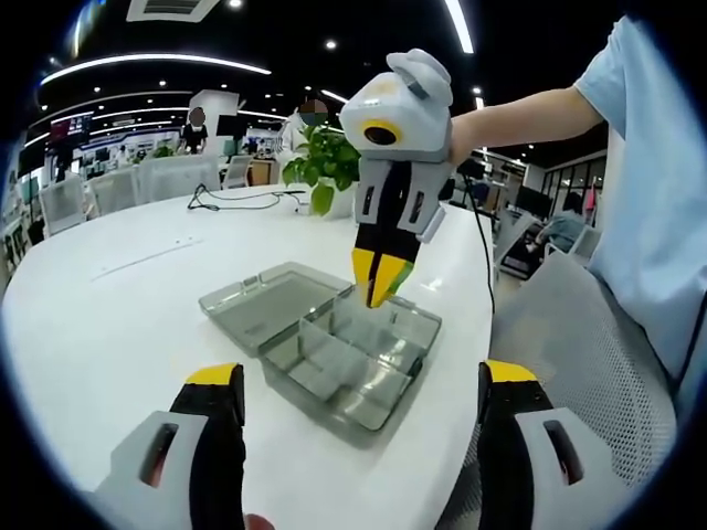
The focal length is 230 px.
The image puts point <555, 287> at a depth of 9.4 in.
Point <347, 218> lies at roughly 29.8 in from the camera.
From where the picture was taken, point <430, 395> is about 7.8 in away.
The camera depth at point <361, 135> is 5.8 in.
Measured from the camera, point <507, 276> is 93.6 in away.
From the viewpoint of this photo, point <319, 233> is 22.7 in away.
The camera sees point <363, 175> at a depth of 7.7 in.
